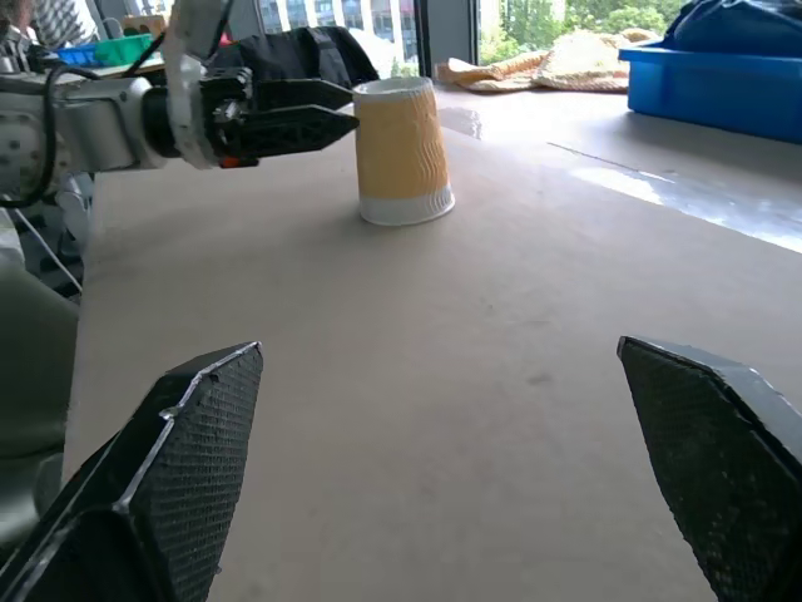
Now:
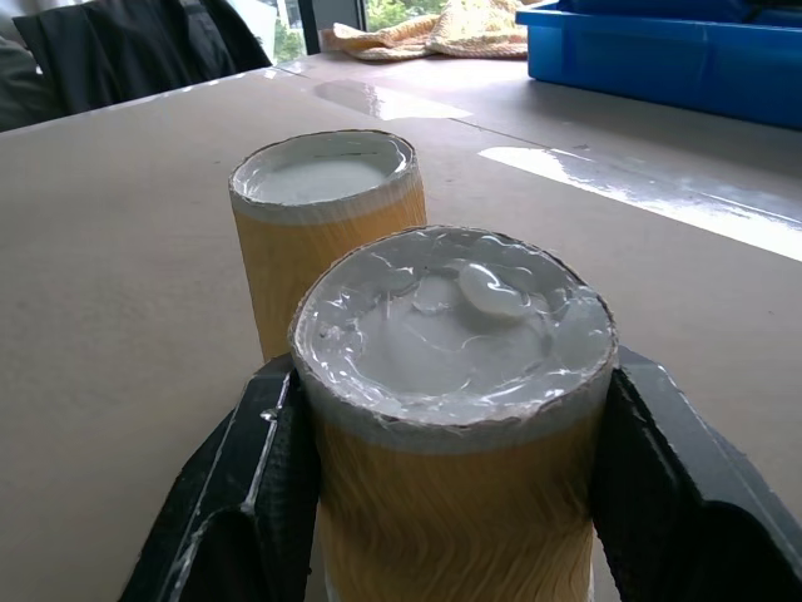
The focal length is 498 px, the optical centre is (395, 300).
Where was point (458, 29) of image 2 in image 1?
[564, 65]
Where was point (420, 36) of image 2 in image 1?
[528, 71]
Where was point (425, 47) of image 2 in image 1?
[531, 80]
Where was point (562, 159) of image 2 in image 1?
[648, 181]
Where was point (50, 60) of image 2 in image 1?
hidden
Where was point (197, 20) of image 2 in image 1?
[327, 54]
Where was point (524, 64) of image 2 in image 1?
[625, 97]
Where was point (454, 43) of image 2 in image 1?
[559, 77]
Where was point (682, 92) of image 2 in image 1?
[780, 125]
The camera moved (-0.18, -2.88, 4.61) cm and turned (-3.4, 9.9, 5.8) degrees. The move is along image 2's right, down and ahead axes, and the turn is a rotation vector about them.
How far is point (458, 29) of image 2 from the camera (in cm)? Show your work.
Match in image 1: (564, 65)
Lens distortion: small
Without the rotation = (564, 65) rotated by (3.4, -9.9, -5.8) degrees = (451, 26)
Parallax in x = 451 − 458 = -7 px, too small to triangulate
Estimated depth ≈ 58.0 cm
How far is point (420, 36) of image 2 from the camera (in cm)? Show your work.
Match in image 1: (528, 71)
Lens distortion: small
Without the rotation = (528, 71) rotated by (3.4, -9.9, -5.8) degrees = (417, 33)
Parallax in x = 417 − 420 = -3 px, too small to triangulate
Estimated depth ≈ 60.7 cm
